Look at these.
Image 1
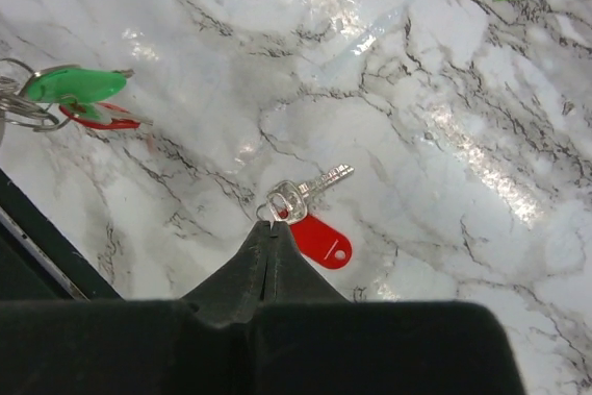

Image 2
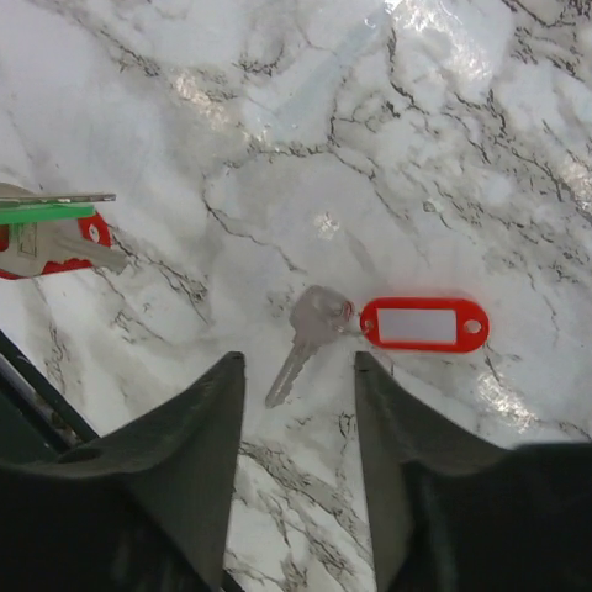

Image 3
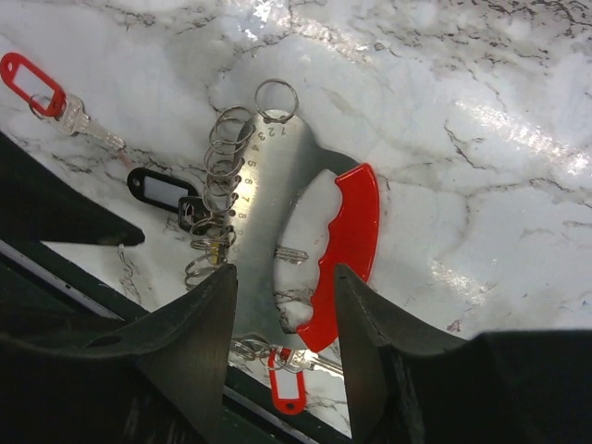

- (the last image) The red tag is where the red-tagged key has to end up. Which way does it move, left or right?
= right
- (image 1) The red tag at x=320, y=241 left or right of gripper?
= right
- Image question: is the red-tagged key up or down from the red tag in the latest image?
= up
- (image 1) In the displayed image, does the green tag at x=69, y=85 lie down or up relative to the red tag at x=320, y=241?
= up
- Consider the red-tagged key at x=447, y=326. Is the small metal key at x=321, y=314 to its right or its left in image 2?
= left
